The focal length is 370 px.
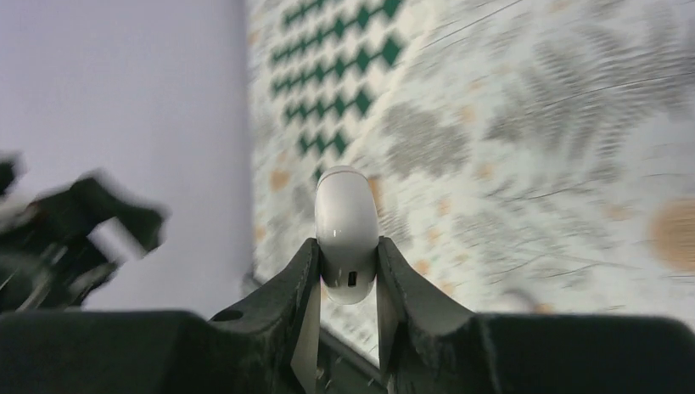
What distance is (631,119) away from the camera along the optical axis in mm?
244

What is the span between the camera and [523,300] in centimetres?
31.7

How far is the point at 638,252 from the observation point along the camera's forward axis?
246mm

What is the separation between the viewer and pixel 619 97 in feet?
0.81

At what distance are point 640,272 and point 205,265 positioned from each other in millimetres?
830

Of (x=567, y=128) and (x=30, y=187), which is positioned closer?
(x=567, y=128)

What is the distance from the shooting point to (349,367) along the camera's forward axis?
546 millimetres

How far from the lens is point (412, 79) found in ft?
1.33

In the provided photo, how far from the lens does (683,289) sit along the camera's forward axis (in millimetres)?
228

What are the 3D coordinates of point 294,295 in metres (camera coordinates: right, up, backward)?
(-0.013, -0.024, -0.087)

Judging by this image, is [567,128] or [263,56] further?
[263,56]

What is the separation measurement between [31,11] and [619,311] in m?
0.93

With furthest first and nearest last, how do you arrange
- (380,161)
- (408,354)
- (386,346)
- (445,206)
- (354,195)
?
(380,161) → (445,206) → (354,195) → (386,346) → (408,354)

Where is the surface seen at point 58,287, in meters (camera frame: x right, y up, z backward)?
(-0.246, -0.077, -0.311)

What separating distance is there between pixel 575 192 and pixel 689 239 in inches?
2.83

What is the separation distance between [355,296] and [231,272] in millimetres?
834

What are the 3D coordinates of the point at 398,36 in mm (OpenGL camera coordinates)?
(58, 182, -416)

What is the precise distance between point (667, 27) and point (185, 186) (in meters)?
0.82

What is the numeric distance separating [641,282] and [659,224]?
0.04 meters

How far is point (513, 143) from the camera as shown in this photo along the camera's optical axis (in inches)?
12.36

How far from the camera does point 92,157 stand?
71.8 centimetres

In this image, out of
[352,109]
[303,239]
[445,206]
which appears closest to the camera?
[445,206]

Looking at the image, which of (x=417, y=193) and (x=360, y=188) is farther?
(x=417, y=193)
